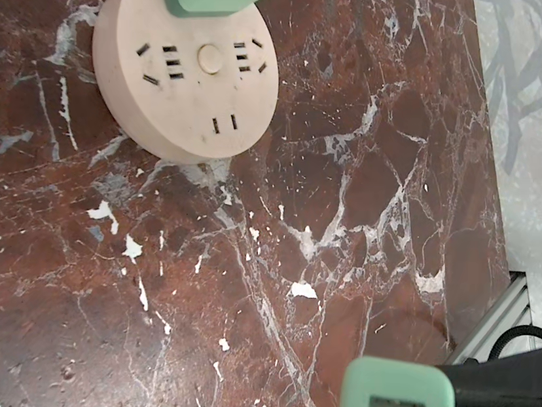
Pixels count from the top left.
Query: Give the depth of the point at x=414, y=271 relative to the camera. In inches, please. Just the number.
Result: 17.0
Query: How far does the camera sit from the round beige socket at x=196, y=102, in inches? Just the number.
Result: 9.4
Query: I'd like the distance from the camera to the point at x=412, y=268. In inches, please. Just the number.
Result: 16.9
